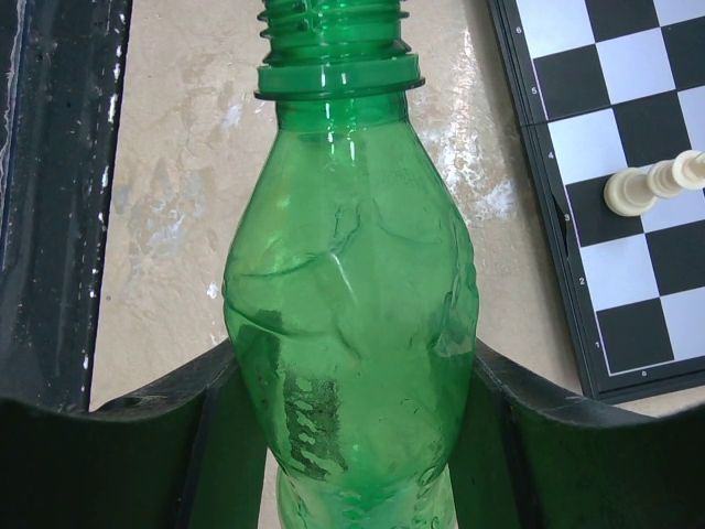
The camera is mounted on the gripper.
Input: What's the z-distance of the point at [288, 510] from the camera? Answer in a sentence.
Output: I'd say 11.3 centimeters.
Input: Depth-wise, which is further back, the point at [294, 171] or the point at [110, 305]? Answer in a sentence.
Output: The point at [110, 305] is more distant.
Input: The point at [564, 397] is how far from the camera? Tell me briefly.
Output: Depth: 7.9 centimeters.
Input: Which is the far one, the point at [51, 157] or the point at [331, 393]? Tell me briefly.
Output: The point at [51, 157], I'd say.
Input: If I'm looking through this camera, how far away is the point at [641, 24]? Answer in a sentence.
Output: Its depth is about 23.5 centimeters.
